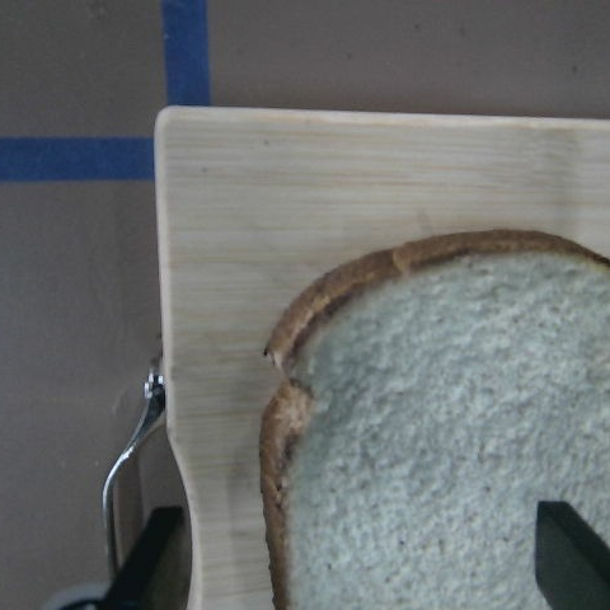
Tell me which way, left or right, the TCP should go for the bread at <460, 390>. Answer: right
